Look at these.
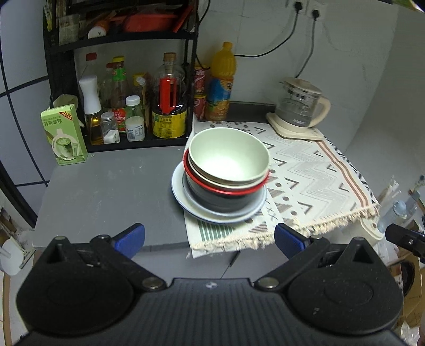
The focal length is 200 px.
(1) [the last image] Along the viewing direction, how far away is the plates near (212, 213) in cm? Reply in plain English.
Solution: The plates near (212, 213) appears at a camera distance of 35.9 cm.
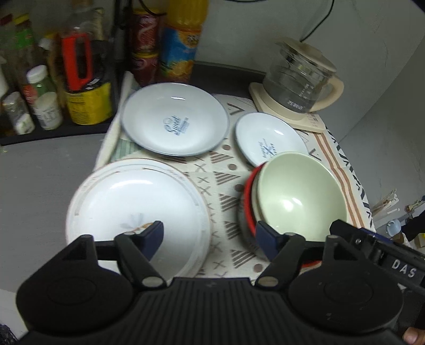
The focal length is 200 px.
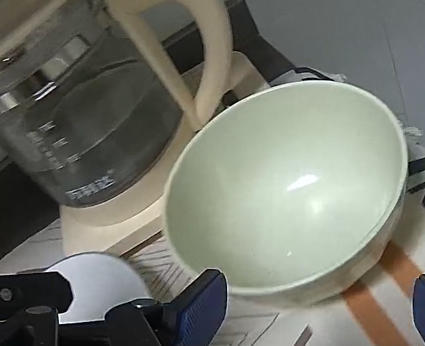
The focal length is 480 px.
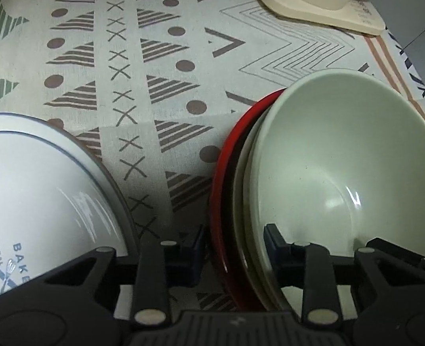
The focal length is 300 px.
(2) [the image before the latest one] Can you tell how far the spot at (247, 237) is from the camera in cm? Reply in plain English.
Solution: The estimated depth of the spot at (247, 237) from the camera is 33.3 cm.
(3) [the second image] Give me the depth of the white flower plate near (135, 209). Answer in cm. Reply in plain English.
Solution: The white flower plate near (135, 209) sits 27.0 cm from the camera.
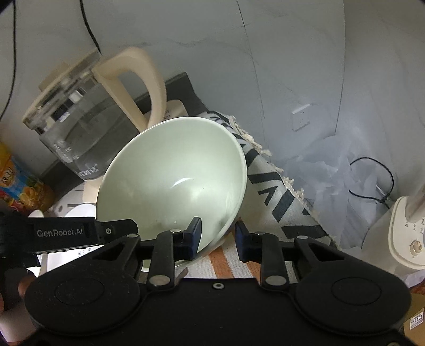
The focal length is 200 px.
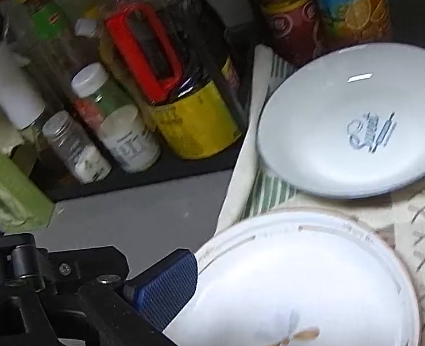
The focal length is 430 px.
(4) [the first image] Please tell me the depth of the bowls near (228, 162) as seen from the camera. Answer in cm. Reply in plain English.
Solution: The camera sees the bowls near (228, 162) at a depth of 41.6 cm.
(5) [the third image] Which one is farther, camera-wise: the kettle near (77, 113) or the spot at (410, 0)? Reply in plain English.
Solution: Checking the kettle near (77, 113) against the spot at (410, 0), the farther from the camera turns out to be the spot at (410, 0).
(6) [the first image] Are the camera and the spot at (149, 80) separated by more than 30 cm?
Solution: yes
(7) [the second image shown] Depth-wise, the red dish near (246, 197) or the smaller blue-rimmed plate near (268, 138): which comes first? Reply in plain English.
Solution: Of the red dish near (246, 197) and the smaller blue-rimmed plate near (268, 138), the one in front from the camera's view is the red dish.
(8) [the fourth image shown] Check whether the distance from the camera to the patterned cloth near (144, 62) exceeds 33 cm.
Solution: no
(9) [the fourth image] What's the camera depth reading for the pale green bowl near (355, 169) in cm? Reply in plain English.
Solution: The pale green bowl near (355, 169) lies at roughly 18.8 cm from the camera.
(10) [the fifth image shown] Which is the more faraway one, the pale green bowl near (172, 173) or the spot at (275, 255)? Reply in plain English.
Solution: Measured from the camera, the farther of the pale green bowl near (172, 173) and the spot at (275, 255) is the pale green bowl near (172, 173).
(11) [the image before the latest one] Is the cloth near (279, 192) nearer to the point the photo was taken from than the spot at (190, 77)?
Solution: yes
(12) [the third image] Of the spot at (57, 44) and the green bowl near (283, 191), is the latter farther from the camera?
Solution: yes
